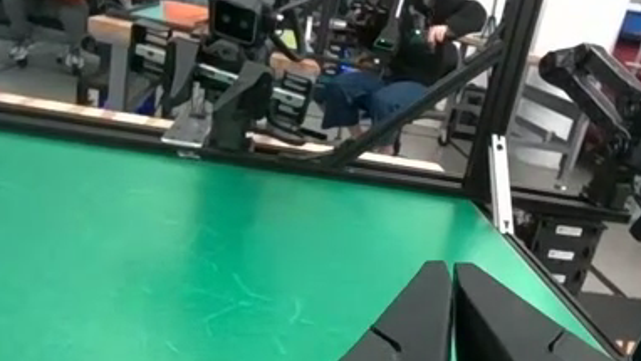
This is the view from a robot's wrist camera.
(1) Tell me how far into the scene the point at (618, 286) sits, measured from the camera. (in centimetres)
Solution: 277.6 centimetres
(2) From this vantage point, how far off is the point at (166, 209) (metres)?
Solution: 0.574 metres
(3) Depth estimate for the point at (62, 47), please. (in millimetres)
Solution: 4258 millimetres
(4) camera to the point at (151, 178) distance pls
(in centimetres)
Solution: 63.9 centimetres
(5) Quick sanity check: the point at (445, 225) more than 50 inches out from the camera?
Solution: Nope
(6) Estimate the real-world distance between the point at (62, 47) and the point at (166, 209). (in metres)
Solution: 4.174 metres
